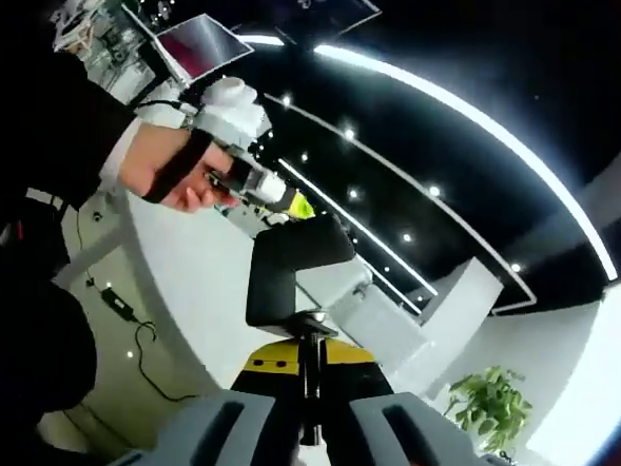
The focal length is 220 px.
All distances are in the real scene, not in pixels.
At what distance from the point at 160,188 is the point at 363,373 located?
0.208m

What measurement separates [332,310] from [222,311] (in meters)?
0.880

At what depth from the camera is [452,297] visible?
2582 millimetres

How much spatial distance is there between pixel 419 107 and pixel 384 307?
2377 mm

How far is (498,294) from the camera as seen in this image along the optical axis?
2.416m

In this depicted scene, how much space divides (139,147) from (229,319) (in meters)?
0.185

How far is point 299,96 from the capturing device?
3537 millimetres

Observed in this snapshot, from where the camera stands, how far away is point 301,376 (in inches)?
3.04

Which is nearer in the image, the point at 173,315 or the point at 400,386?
the point at 173,315

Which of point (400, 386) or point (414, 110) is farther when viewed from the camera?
point (414, 110)

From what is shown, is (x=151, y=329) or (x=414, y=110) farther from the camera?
(x=414, y=110)

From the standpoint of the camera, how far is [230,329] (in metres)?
0.191

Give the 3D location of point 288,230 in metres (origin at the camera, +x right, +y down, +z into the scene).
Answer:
(-0.012, -0.001, 0.122)

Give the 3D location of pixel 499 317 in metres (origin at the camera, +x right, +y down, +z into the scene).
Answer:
(3.590, 1.645, 2.861)

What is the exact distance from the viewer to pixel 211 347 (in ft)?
0.463

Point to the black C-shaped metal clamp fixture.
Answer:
(291, 276)

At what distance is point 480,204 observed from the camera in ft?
7.426

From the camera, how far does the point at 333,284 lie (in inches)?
38.07
